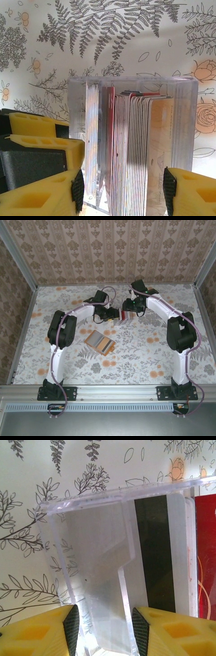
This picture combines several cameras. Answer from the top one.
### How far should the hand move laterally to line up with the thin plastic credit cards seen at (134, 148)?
right: 0.2 inches

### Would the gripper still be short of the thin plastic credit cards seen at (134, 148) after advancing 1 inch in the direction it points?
nope

